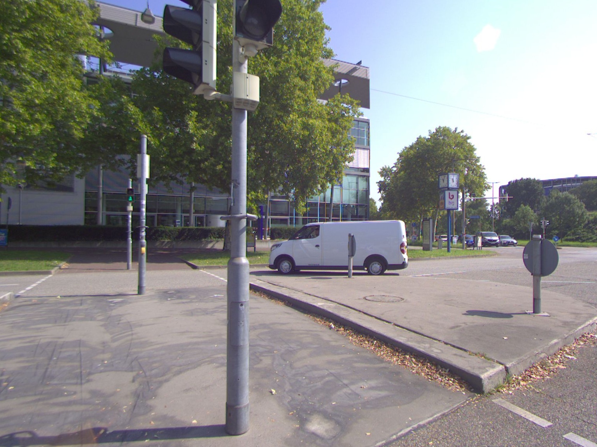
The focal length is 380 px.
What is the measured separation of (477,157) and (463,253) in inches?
1322

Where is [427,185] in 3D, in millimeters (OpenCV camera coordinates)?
(17224, -4921, 50491)

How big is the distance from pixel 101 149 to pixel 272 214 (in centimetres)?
2829

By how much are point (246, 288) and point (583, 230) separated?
238 feet

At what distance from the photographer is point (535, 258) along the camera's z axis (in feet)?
19.8

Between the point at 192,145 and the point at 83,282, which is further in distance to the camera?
the point at 192,145

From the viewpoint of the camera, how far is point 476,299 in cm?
683

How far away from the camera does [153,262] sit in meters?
17.5

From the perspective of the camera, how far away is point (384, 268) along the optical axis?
511 inches

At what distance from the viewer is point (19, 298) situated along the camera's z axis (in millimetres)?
8266

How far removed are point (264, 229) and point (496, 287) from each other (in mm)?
33728

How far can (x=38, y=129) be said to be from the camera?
16.6m

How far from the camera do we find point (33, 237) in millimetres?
26277

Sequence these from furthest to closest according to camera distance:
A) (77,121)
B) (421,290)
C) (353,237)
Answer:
(77,121)
(353,237)
(421,290)

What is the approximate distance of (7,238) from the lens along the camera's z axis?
25.6m

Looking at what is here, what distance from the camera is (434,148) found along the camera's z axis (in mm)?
49790

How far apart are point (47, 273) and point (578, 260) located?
21.4 metres

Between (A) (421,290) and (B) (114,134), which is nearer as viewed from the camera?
(A) (421,290)

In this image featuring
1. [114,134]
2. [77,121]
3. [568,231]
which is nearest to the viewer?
[77,121]

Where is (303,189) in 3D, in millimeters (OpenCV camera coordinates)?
(335, -1860, 21604)

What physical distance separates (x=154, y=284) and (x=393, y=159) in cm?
5944

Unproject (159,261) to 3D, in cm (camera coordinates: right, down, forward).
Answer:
(-638, 166, 1783)

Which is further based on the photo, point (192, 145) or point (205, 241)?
point (205, 241)
